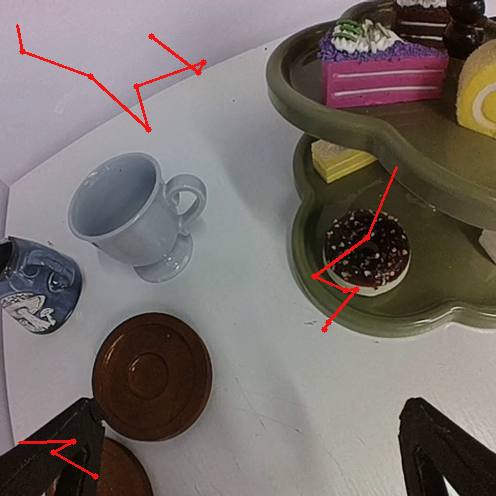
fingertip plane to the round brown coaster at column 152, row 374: 13.3 cm
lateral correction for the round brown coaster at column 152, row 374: Left
